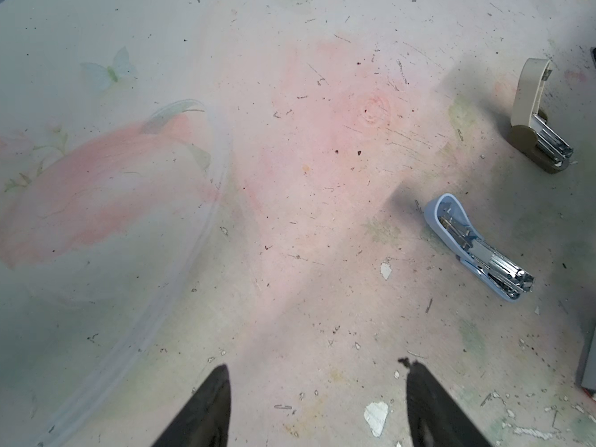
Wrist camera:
- the stapler at (531, 136) left/right from fingers (millimeters; count right as positive): 205
- hand-cam up/down offset from the gripper axis to the stapler at (531, 136) (millimeters; count down as positive): -15
- end effector to the stapler at (531, 136) axial (millimeters): 214
